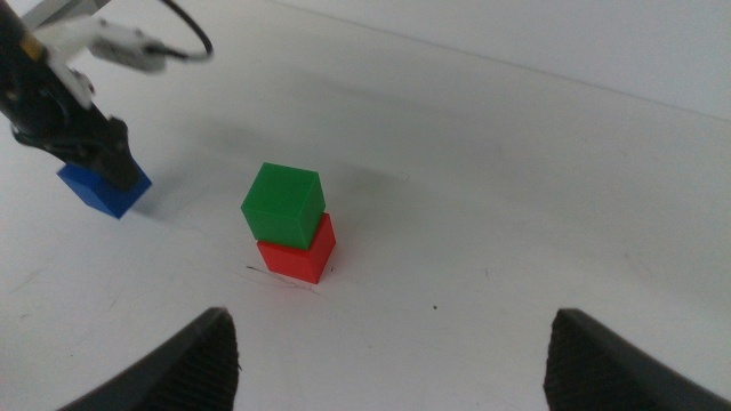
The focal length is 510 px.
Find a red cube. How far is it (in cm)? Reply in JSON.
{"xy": [299, 254], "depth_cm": 44.5}
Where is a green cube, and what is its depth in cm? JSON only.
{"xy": [283, 203], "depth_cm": 41.1}
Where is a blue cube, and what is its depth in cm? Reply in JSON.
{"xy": [106, 185], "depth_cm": 48.1}
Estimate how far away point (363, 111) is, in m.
0.61
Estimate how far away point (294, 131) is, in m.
0.60
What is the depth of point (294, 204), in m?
0.41
